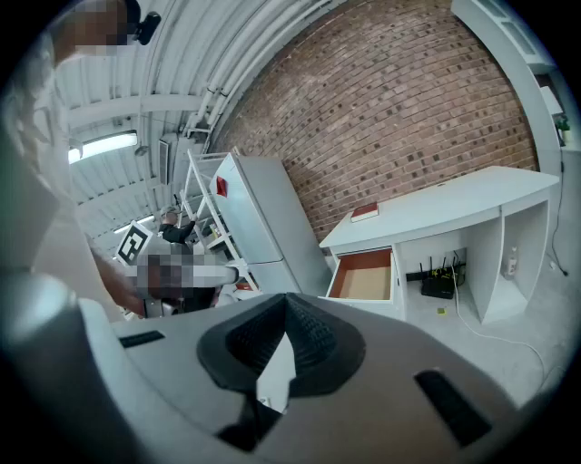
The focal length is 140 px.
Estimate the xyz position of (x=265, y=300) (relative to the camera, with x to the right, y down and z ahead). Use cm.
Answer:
(-1.8, 5.4, 9.4)

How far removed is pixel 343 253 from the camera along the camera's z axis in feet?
2.347

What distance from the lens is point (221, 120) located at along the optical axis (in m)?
1.592

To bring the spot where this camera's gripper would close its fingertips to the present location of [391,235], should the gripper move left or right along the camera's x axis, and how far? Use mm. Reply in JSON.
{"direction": "right", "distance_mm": 404}

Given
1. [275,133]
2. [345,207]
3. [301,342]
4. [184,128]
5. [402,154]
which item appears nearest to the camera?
[301,342]

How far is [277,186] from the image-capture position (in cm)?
114.8

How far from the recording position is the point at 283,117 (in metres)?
1.134

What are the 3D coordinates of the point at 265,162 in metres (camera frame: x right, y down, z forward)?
(-0.203, -0.557, 1.110)

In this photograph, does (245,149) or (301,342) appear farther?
(245,149)

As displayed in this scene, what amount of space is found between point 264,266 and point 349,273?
0.680 metres

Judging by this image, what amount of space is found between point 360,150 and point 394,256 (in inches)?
31.57

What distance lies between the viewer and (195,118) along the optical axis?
129.6 cm

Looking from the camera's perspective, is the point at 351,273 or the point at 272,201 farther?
the point at 272,201

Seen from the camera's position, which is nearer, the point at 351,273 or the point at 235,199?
the point at 351,273

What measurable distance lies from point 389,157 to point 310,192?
745 mm

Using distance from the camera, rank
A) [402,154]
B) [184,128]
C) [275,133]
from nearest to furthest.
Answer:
[402,154] → [275,133] → [184,128]

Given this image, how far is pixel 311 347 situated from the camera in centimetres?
6.6

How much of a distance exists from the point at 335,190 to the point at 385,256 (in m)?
0.726

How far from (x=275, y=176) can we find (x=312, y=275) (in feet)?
3.075

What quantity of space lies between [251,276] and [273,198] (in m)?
0.922

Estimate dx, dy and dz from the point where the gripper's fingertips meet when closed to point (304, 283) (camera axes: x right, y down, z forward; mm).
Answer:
(133, 409, 974)

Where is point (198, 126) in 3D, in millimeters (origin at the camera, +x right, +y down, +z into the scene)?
(-1301, -1449, 1490)

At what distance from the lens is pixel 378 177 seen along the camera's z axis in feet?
2.934

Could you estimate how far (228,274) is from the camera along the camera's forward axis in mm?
178

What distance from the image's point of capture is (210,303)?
195 millimetres

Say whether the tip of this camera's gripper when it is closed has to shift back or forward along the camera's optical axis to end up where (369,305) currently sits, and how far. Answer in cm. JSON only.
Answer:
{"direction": "forward", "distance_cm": 30.2}

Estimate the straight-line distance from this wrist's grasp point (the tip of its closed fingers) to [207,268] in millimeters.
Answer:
119
